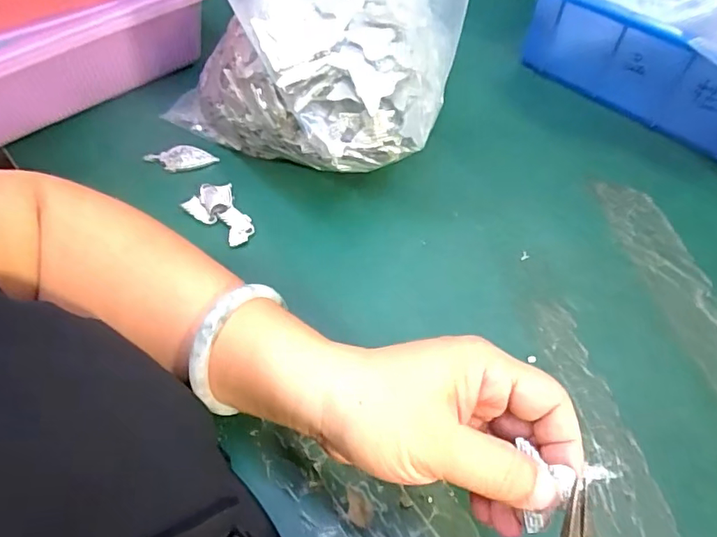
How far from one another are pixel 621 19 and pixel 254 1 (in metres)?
0.290

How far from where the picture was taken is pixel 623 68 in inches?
17.50

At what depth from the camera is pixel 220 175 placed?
41.5 cm

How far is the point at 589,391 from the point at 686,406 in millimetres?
57

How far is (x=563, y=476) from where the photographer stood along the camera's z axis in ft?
0.678

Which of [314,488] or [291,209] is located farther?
[291,209]

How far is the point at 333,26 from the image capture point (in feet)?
1.129

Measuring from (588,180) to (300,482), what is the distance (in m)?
0.324

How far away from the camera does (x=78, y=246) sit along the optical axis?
0.259 metres

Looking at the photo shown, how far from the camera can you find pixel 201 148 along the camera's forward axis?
437mm

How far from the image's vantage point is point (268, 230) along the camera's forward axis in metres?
0.392

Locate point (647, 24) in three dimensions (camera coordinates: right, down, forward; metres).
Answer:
(0.225, -0.191, 0.412)

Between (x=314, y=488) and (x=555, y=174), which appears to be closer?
(x=314, y=488)

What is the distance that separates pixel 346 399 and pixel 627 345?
225mm

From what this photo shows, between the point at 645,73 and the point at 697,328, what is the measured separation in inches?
8.63

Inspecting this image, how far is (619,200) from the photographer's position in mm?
412

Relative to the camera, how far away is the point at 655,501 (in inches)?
11.47

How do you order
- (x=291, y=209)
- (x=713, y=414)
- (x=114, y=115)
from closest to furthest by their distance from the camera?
(x=713, y=414)
(x=291, y=209)
(x=114, y=115)

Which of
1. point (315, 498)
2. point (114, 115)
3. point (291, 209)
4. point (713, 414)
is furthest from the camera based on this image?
point (114, 115)

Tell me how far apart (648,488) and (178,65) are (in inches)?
19.52

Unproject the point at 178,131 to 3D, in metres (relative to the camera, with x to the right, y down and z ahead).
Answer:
(-0.162, -0.122, 0.451)

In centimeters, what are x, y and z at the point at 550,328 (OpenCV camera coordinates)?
(12.9, 4.1, 35.2)

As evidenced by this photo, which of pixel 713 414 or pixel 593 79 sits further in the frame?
pixel 593 79
